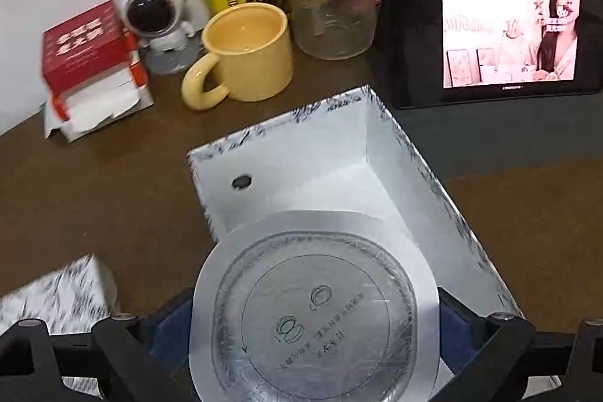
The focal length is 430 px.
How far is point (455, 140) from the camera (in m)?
0.423
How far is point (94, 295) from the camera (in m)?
0.323
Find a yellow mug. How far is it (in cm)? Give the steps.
Location: (265, 58)
Endpoints: (197, 61), (291, 45)
Size in the image = √((291 − 197)² + (61 − 45)²) = 95 px
Actual size ≈ 10.0 cm
Depth = focal length × actual size ÷ size in the image = 430 × 10.0 ÷ 95 = 45.3 cm
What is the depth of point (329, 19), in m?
0.457
